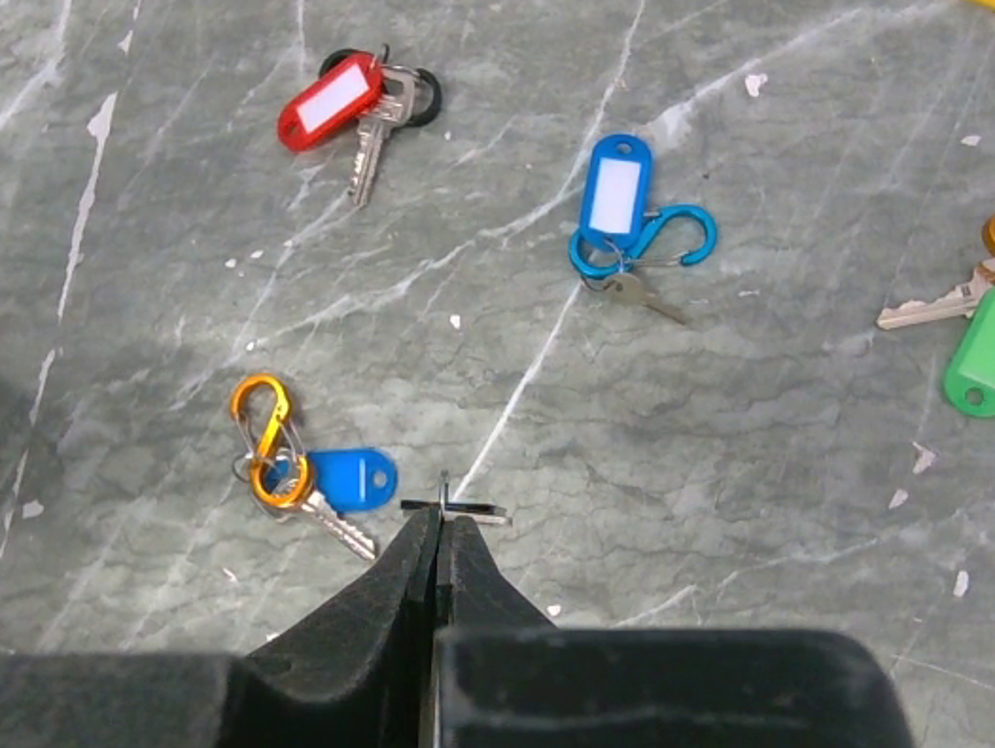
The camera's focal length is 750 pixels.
Prompt: Whats the length of the red key tag at column 347, row 93
In meters, please. Return JSON.
Response: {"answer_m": 0.049}

Prompt: teleop here, will the blue tag at column 619, row 169 fit between the pads at 0.05 meters open? Return JSON.
Response: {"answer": true}

